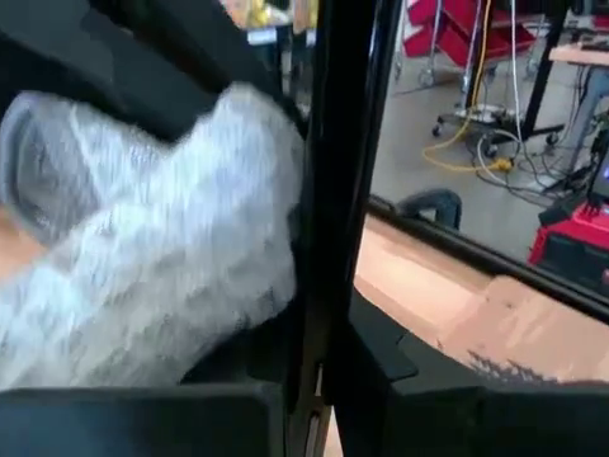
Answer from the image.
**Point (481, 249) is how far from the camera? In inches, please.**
17.1 in.

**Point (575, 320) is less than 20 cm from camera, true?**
No.

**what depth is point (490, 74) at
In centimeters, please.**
310.3 cm.

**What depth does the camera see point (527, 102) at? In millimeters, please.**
2936 mm.

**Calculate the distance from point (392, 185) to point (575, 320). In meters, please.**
2.077 m.

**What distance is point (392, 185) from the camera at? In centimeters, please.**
238.0 cm.

